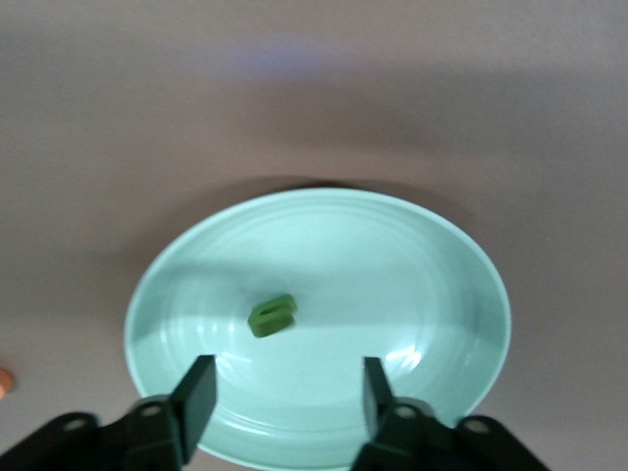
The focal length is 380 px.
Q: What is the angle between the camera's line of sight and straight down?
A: about 29°
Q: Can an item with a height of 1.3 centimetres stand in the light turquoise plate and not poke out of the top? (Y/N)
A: Y
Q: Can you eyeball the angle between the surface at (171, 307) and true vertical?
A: about 51°
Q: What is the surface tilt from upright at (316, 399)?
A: about 90°
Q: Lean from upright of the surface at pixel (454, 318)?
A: about 69°
